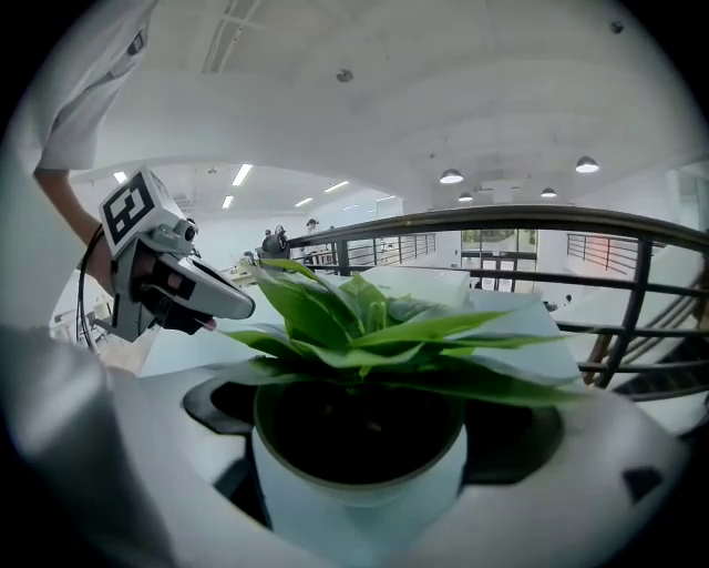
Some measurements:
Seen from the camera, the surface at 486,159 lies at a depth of 366.0 centimeters.
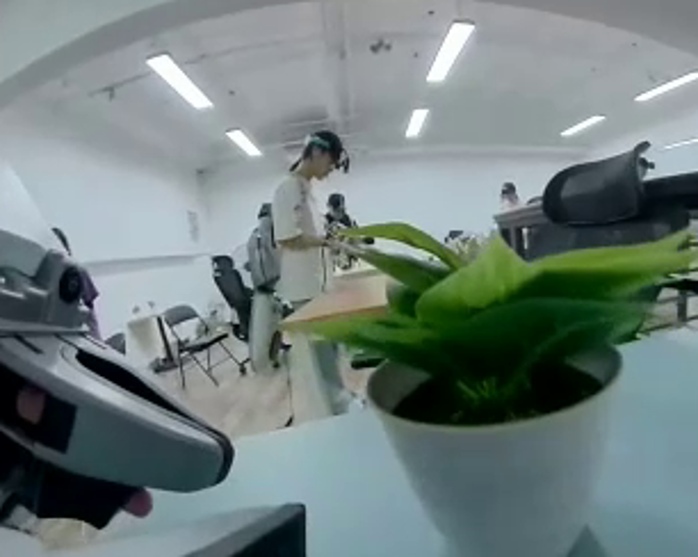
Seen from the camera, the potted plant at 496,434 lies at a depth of 8.6 centimeters.
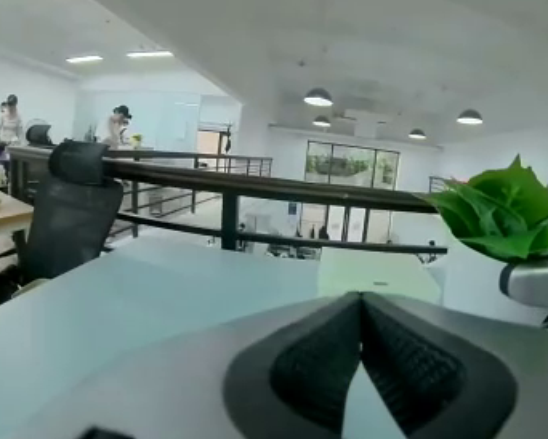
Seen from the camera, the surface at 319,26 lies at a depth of 342.1 centimeters.
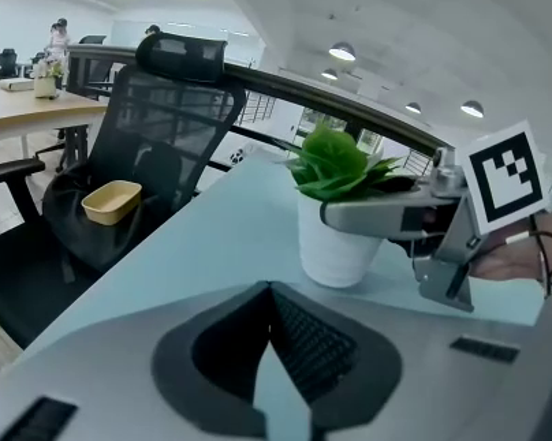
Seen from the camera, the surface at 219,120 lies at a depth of 56.7 centimeters.
